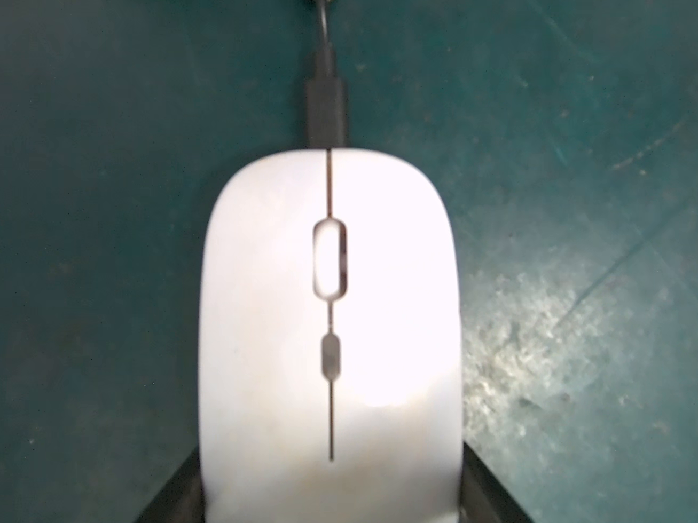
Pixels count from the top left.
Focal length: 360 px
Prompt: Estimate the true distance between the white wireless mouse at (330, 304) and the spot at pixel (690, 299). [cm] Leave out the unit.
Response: 9.5

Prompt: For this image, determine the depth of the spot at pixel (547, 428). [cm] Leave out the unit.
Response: 9.8

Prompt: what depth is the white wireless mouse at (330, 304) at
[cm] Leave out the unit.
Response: 8.1

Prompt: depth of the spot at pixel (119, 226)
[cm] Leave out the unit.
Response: 9.2

